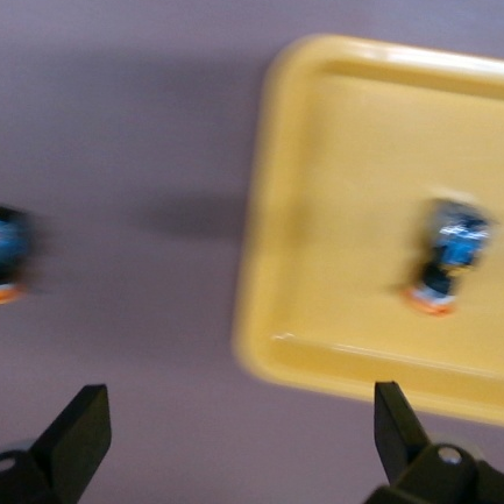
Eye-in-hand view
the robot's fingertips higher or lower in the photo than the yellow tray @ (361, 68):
lower
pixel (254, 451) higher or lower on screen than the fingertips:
lower
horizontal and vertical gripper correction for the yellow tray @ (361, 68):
right by 0.07 metres / up by 0.15 metres
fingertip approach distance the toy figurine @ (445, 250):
0.16 metres
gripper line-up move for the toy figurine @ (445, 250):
right by 0.13 metres / up by 0.02 metres
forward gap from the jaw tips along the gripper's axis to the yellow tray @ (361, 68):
0.14 metres
